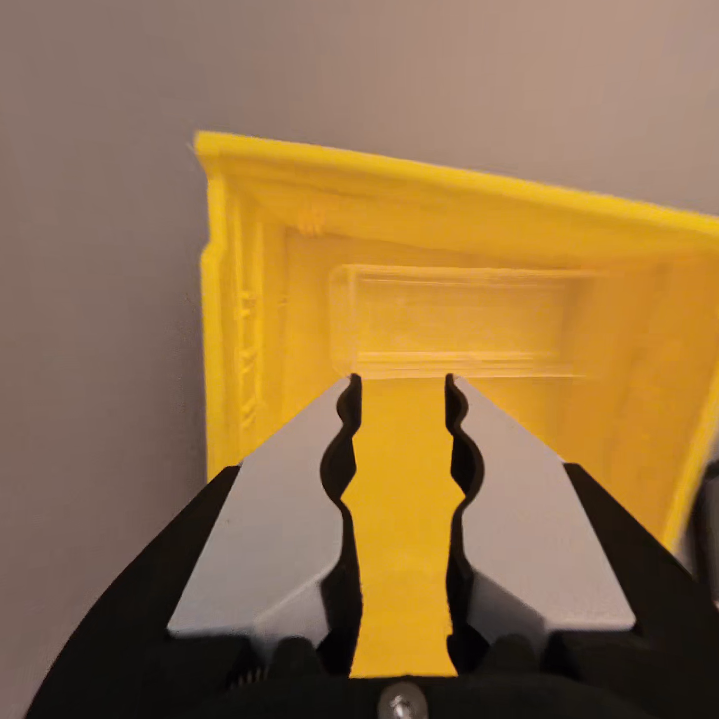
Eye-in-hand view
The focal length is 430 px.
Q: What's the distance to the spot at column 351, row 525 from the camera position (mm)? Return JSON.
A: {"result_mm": 78}
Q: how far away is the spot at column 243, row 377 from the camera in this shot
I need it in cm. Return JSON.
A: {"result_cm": 18}
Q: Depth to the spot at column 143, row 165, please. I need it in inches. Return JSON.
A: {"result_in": 10}
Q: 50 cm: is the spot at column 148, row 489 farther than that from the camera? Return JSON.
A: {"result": false}
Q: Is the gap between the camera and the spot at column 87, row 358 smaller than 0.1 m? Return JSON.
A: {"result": false}
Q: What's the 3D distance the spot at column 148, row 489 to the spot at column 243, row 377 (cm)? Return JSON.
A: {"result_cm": 14}
